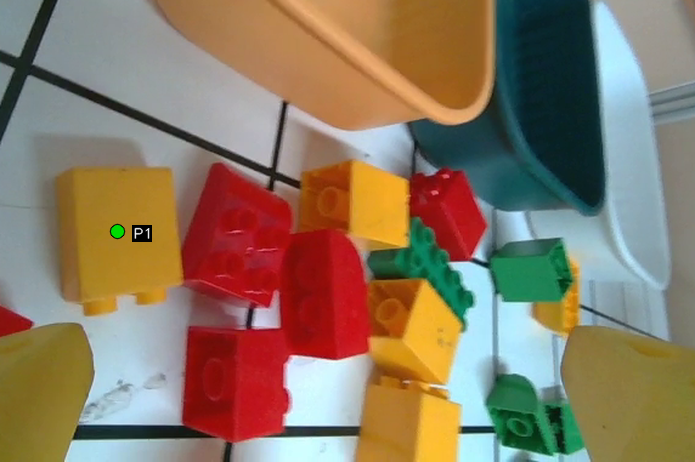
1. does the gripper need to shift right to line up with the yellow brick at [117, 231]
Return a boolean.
false
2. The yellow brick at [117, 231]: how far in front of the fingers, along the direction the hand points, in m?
0.050
